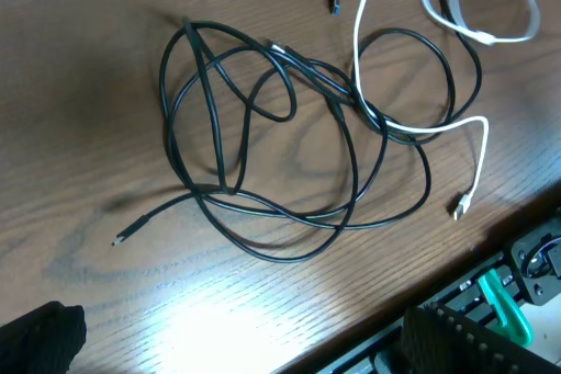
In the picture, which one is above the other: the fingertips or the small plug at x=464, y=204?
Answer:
The small plug at x=464, y=204.
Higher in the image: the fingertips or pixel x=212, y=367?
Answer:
The fingertips.
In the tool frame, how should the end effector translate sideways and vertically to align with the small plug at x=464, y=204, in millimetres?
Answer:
Right 223 millimetres, then down 93 millimetres.
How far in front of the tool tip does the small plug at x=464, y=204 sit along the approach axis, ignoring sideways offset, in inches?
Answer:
9.9 inches.
